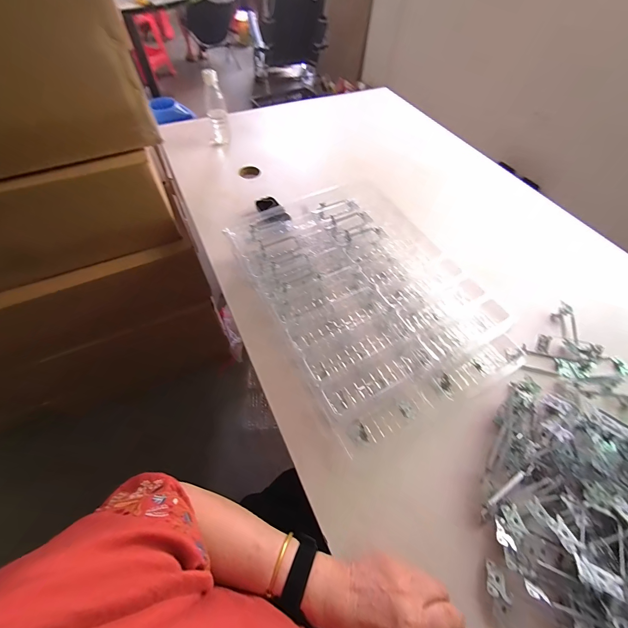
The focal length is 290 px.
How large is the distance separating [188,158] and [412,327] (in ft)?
2.507

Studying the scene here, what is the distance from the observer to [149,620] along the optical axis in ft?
0.602

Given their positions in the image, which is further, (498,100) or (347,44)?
(347,44)

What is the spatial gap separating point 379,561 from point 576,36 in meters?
1.889

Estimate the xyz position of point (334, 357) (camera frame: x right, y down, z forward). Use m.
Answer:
(0.032, 0.067, 0.441)

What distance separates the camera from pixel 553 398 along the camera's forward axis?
17.54 inches

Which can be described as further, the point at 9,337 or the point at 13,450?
the point at 13,450

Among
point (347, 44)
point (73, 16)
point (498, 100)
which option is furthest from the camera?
point (347, 44)

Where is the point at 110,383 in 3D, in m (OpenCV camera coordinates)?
(-0.843, 0.289, 1.193)

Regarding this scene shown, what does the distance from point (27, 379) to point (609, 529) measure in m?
1.465

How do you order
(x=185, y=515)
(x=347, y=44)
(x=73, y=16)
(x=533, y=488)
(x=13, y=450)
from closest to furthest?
(x=185, y=515)
(x=533, y=488)
(x=73, y=16)
(x=13, y=450)
(x=347, y=44)

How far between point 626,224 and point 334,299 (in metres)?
1.258

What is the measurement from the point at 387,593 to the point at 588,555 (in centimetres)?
27.5

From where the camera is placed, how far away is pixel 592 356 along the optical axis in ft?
1.672

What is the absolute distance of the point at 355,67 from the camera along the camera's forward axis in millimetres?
2168

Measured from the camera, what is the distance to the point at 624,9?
99.4cm

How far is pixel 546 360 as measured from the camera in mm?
527

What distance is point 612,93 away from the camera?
104.6cm

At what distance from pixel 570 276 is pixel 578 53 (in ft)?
3.706

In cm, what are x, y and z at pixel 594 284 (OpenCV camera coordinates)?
(66.2, -7.0, 67.7)

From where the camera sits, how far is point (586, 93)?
1127 mm

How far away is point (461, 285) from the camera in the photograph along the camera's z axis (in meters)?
0.511
